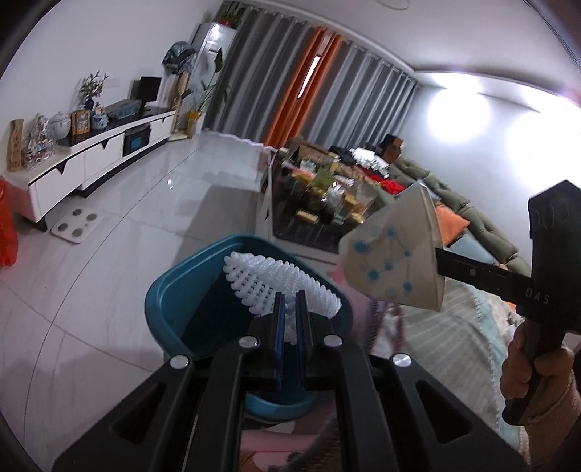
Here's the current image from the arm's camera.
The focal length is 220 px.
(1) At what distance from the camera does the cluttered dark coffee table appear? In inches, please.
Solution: 41.6 inches
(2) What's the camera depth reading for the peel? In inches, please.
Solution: Peel not visible
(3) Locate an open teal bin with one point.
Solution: (171, 301)
